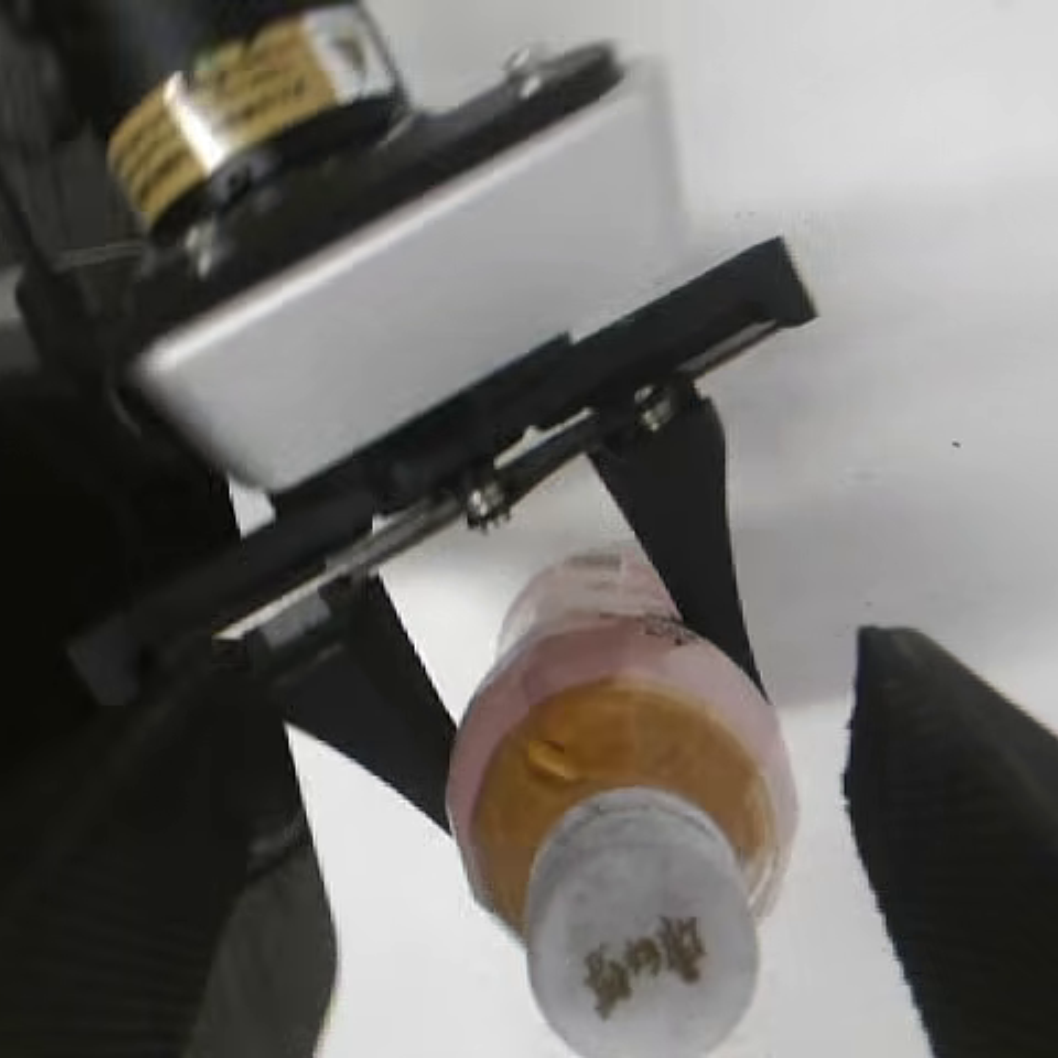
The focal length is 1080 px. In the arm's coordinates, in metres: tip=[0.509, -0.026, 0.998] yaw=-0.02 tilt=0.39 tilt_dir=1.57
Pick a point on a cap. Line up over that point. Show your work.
Cap: pixel (642, 937)
Where the gripper would land: (553, 612)
Offset right in the picture ≈ 0.010 m
Offset up in the picture ≈ -0.028 m
Picture right, in the arm's axes = (cos(yaw), sin(yaw)) = (cos(-0.02), sin(-0.02)) = (1.000, -0.020)
Picture up, in the arm's axes = (-sin(yaw), cos(yaw)) = (0.020, 1.000)
Move = offset right × picture right + offset up × picture up = 0.010 × (1.000, -0.020) + (-0.028) × (0.020, 1.000) = (0.009, -0.028) m
Goal = tip + move = (0.509, -0.026) + (0.009, -0.028) = (0.518, -0.054) m
Length of the move = √(0.009² + (-0.028)²) = 0.029 m
Lined up already (within 0.02 m)? 0.029 ≥ 0.02, so no
